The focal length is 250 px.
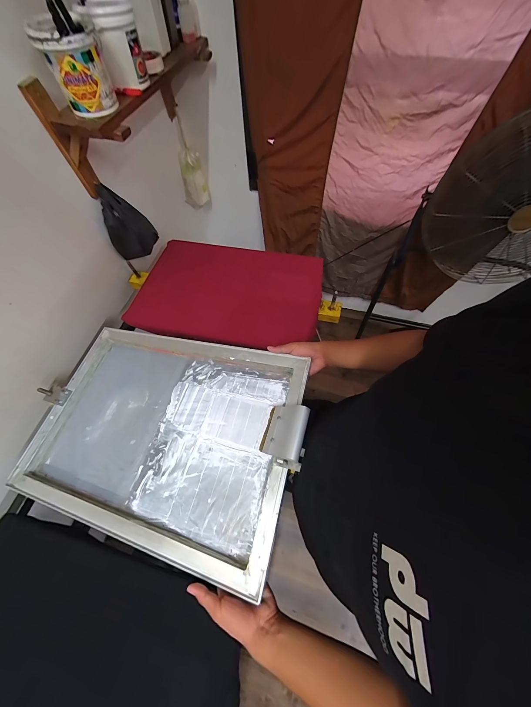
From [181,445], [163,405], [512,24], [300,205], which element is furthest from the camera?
[300,205]

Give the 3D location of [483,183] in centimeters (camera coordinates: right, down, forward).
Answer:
(65.8, -51.4, 74.8)

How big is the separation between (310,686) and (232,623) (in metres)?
0.128

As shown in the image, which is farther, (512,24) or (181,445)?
(512,24)

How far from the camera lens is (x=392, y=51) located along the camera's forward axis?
2.388 feet

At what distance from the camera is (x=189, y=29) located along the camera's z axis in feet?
2.612

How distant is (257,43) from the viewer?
0.763 m

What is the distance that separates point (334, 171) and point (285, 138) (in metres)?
0.239

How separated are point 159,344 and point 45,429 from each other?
36.3cm

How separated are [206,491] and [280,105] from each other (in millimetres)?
1299

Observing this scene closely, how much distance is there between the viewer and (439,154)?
0.932m

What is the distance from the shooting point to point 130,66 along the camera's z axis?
600 millimetres

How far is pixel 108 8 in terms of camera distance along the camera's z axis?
524 mm

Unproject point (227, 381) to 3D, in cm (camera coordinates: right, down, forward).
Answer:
(-9.7, 7.4, 64.2)

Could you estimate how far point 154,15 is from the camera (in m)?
0.675

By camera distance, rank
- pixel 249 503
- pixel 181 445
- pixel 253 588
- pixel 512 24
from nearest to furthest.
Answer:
pixel 253 588, pixel 249 503, pixel 181 445, pixel 512 24

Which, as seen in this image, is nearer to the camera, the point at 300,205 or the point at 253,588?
the point at 253,588

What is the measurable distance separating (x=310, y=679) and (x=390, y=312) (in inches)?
71.75

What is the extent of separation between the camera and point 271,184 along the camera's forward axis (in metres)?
1.181

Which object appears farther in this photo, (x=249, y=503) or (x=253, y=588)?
(x=249, y=503)

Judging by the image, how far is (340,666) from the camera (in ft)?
1.147

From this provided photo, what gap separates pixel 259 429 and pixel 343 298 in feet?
4.767

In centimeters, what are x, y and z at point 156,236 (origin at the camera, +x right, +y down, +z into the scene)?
(-41.8, -44.6, 94.6)
